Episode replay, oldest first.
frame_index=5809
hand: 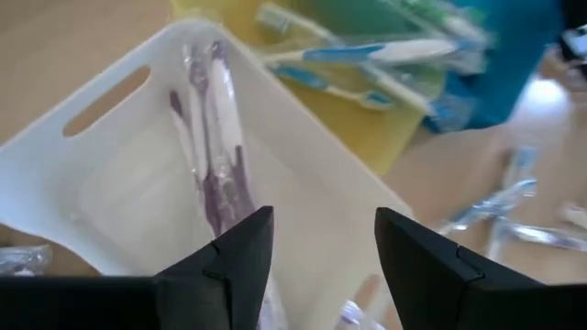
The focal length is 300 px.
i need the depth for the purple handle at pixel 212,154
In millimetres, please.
177

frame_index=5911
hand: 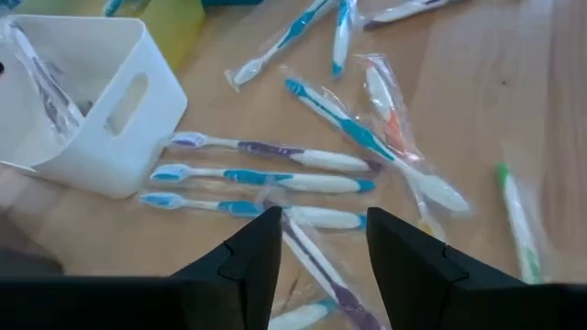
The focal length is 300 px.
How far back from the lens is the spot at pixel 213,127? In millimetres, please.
277

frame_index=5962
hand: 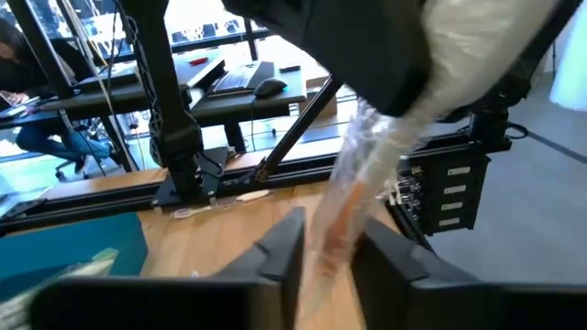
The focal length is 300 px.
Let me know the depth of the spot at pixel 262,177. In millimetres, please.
570

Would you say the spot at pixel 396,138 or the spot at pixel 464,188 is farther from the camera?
spot at pixel 464,188

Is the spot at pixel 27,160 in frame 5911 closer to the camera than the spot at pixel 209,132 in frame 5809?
No.

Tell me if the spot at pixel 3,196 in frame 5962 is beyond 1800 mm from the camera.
Yes.

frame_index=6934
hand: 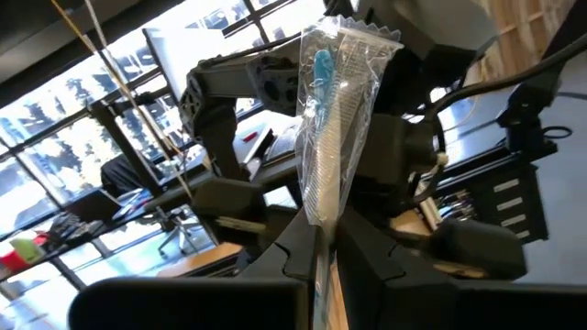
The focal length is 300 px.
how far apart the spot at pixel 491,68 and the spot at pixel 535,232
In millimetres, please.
2866

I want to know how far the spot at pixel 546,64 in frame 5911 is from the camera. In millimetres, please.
239

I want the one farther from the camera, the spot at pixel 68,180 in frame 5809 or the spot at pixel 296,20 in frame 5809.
spot at pixel 296,20 in frame 5809

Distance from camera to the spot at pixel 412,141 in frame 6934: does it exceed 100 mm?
Yes.

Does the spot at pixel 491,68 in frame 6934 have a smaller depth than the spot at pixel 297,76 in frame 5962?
No.

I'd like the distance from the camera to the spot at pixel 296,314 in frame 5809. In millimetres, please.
229

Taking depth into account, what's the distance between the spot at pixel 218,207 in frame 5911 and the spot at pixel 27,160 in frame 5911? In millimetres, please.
230

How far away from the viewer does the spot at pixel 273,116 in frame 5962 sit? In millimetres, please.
886

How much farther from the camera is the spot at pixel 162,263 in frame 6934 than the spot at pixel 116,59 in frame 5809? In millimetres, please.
2728

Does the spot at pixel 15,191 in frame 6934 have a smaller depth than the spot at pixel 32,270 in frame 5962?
No.

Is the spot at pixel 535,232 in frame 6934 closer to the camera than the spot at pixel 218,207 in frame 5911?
No.

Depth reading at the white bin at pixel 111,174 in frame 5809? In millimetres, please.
204

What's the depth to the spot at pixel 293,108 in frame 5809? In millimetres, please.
183

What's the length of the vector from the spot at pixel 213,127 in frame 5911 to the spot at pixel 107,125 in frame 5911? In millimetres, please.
85

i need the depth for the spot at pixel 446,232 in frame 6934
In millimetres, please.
164

